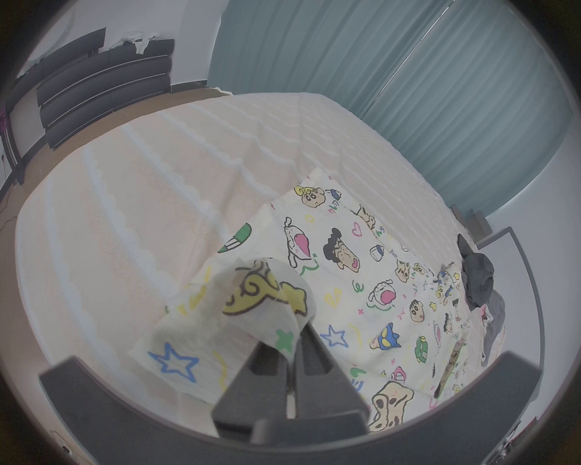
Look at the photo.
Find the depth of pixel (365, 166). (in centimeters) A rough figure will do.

40cm

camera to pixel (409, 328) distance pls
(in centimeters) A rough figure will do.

18cm

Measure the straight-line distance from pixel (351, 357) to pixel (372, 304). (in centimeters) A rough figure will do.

8cm

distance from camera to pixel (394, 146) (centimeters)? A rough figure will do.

107cm

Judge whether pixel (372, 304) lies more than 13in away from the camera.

no

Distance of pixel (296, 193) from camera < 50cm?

yes

